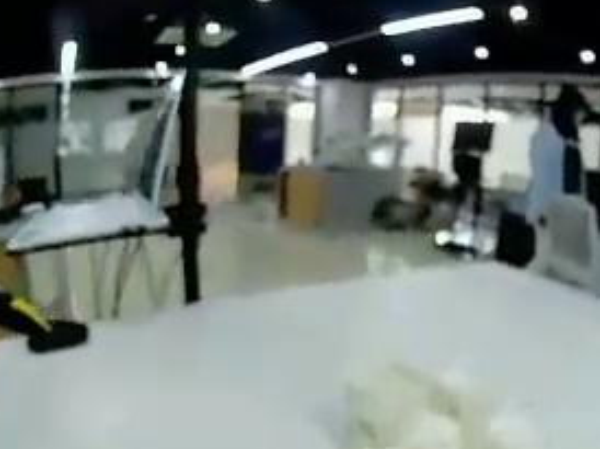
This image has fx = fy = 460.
<question>Please compute the straight-line distance between the surface at 7,226 and the surface at 524,323.
(A) 3 ft
(B) 4 ft
(C) 6 ft</question>
<answer>(C) 6 ft</answer>
<question>Distance from camera: which is greater, the surface at 524,323 or the surface at 222,165?
(A) the surface at 524,323
(B) the surface at 222,165</question>
<answer>(B) the surface at 222,165</answer>
<question>Can you tell how far the surface at 423,252 is from the camera?
(A) 9 ft
(B) 15 ft
(C) 27 ft</question>
<answer>(B) 15 ft</answer>
<question>Give me the depth of the surface at 7,226.
(A) 9 ft
(B) 3 ft
(C) 6 ft</question>
<answer>(C) 6 ft</answer>
<question>how much deeper in the frame is the surface at 353,246 than the surface at 526,412
(A) 14 ft
(B) 10 ft</question>
<answer>(A) 14 ft</answer>
